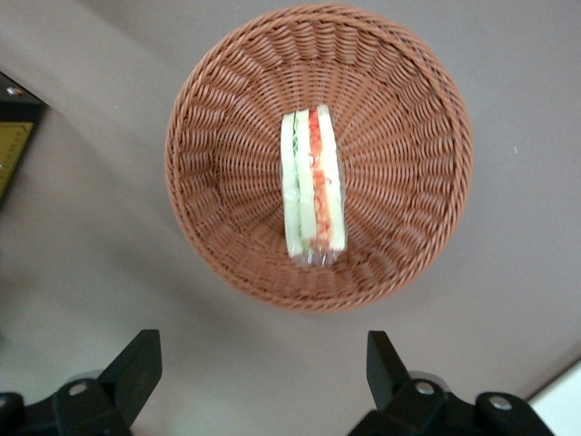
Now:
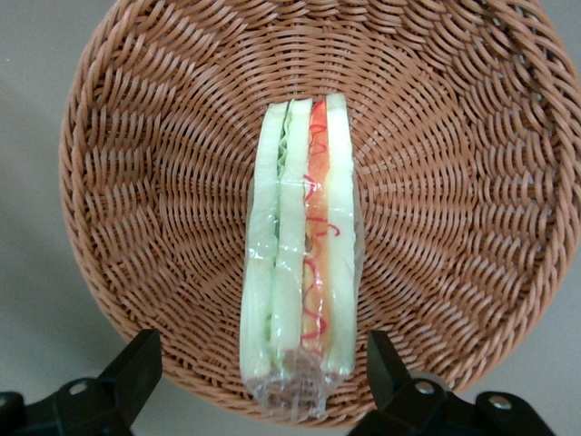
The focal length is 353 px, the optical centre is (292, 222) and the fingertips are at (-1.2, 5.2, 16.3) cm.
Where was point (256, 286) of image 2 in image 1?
[291, 212]
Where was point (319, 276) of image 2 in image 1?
[322, 204]
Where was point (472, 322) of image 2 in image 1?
[421, 233]
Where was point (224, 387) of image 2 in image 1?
[275, 293]
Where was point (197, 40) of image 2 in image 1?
[236, 82]
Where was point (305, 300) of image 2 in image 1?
[316, 216]
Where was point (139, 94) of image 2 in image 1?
[205, 118]
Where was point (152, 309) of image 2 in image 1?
[224, 250]
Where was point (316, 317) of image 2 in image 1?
[323, 223]
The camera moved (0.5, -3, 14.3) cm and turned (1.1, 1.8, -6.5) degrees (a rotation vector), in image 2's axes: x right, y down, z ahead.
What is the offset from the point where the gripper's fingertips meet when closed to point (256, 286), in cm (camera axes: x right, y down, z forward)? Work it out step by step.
Match in image 1: (291, 212)
Lens distortion: small
Without the rotation = (291, 212) rotated by (-1.1, -1.8, 6.5) degrees = (281, 218)
Parallax in y = 218 - 286 = -68 px
Pixels from centre = 218 - 222 = -4 px
Depth = (focal length * move down - pixels from centre * move ahead) / parallax = (353 * (-3) - (-4) * 14.3) / (-68) = (-1059 - (-57.2)) / (-68) = -1001.8 / (-68) = 14.7 cm
Right of the camera = (x - centre x) * depth / focal length = (256 - 292) * 14.7 / 353 = -1.5 cm
Down from the camera = (y - centre y) * depth / focal length = (286 - 222) * 14.7 / 353 = 2.7 cm
From the fingertips = (right, down, depth) - fingertips = (-1.5, 2.7, 14.7) - (-1.2, 5.2, 16.3) = (-0.3, -2.5, -1.6) cm
If I closed now, would that point be between the fingertips? no
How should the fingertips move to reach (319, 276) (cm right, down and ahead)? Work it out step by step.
Match in image 1: (322, 204)
Lens distortion: small
Without the rotation = (322, 204) rotated by (-1.1, -1.8, 6.5) degrees = (312, 214)
Parallax in y = 214 - 276 = -62 px
Pixels from centre = 214 - 222 = -8 px
Depth = (focal length * move down - pixels from centre * move ahead) / parallax = (353 * (-3) - (-8) * 14.3) / (-62) = (-1059 - (-114.4)) / (-62) = -944.6 / (-62) = 15.2 cm
Right of the camera = (x - centre x) * depth / focal length = (319 - 292) * 15.2 / 353 = 1.2 cm
Down from the camera = (y - centre y) * depth / focal length = (276 - 222) * 15.2 / 353 = 2.3 cm
From the fingertips = (right, down, depth) - fingertips = (1.2, 2.3, 15.2) - (-1.2, 5.2, 16.3) = (2.4, -2.9, -1.1) cm
If I closed now, would that point be between the fingertips? no
